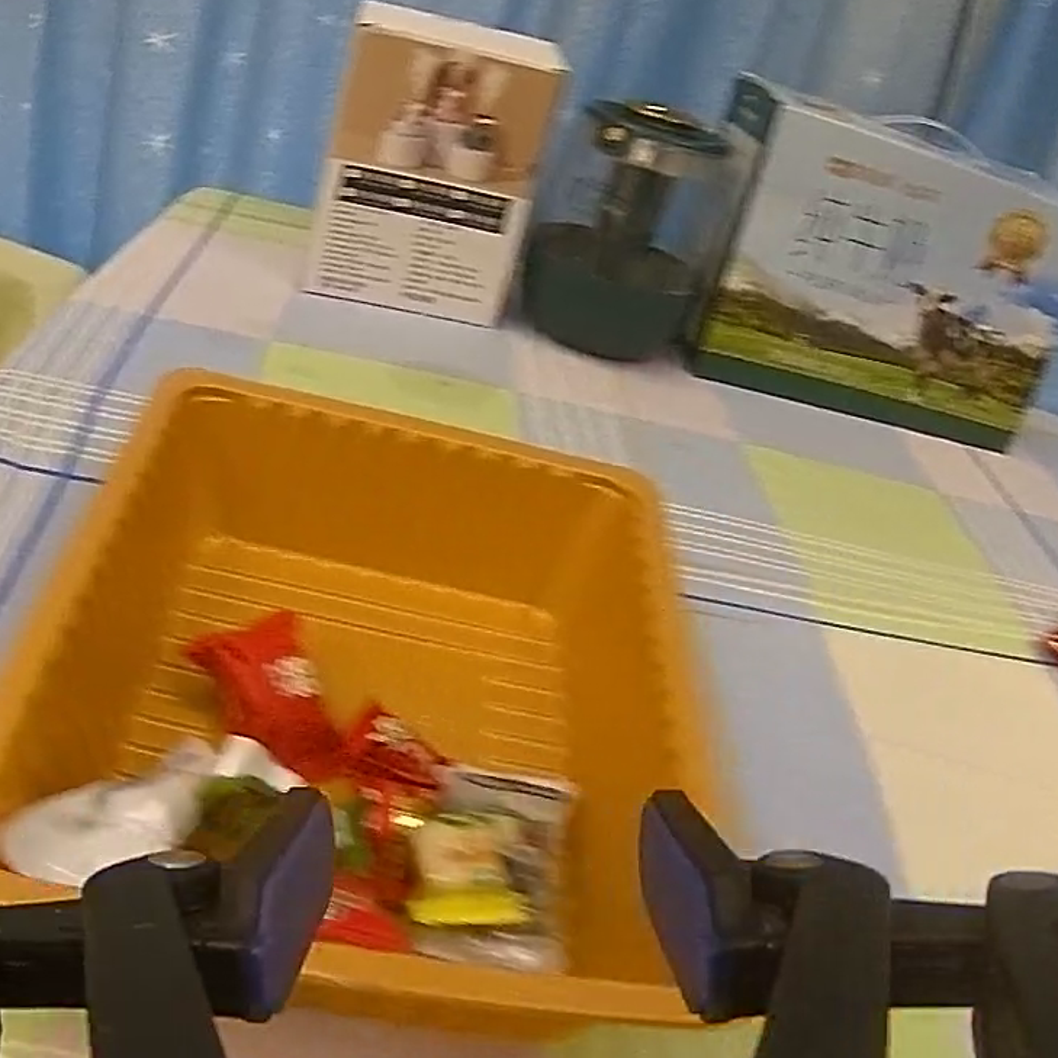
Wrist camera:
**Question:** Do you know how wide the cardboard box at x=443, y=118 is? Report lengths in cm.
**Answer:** roughly 13.3 cm

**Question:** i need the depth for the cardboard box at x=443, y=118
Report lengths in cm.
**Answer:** It's roughly 63.9 cm from the lens.

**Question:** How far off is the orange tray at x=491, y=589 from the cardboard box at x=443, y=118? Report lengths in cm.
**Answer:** Around 33.1 cm.

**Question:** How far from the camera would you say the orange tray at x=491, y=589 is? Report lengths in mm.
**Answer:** 475 mm or so.

